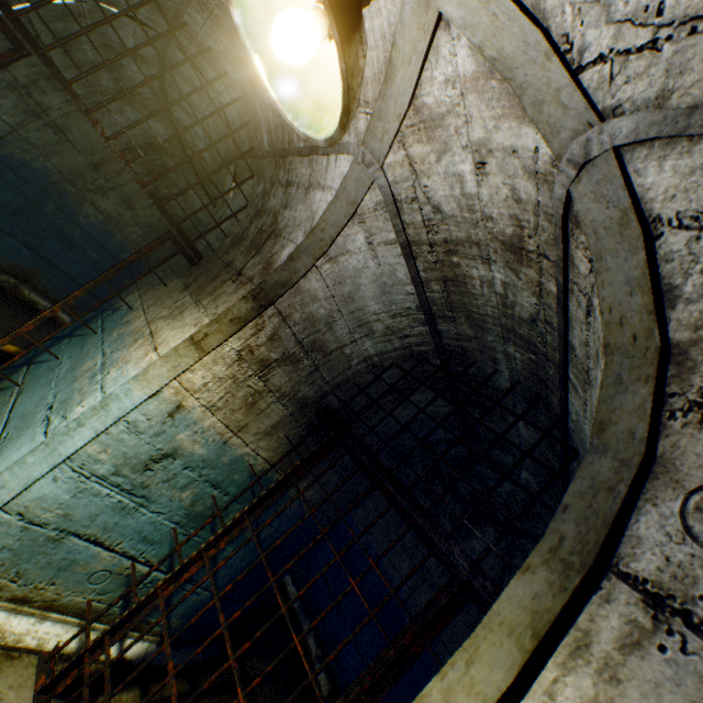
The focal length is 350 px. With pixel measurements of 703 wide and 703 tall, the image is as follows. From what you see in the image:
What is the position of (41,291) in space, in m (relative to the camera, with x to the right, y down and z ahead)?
(-4.52, -0.87, 5.12)

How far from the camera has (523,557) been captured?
3734 millimetres

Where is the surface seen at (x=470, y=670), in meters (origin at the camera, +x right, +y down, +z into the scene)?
(0.22, 0.58, 0.64)

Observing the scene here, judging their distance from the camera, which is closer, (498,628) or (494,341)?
(498,628)

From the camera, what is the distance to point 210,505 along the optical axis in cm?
237

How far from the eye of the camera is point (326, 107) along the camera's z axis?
3.36ft

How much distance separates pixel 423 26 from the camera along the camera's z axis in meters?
1.09

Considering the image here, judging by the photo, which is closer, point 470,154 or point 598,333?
point 598,333

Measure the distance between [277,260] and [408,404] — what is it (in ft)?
4.99

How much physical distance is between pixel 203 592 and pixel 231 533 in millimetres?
988

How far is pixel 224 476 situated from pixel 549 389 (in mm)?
2026

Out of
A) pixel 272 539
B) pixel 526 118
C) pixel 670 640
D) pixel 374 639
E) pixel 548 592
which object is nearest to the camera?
pixel 670 640

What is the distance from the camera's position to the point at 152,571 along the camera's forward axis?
6.97 feet

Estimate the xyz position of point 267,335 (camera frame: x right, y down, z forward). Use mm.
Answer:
(-499, -95, 2086)

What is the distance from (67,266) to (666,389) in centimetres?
666

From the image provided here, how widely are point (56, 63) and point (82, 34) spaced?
1.54m

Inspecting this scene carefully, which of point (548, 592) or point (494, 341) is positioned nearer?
point (548, 592)

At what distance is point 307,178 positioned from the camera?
204 cm

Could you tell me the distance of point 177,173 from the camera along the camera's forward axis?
198 inches

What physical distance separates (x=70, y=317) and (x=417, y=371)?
581cm

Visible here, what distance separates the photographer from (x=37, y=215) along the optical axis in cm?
446

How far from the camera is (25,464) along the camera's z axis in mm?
1743

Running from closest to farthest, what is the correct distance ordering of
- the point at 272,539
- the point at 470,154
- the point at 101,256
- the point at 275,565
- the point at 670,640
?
1. the point at 670,640
2. the point at 470,154
3. the point at 272,539
4. the point at 275,565
5. the point at 101,256
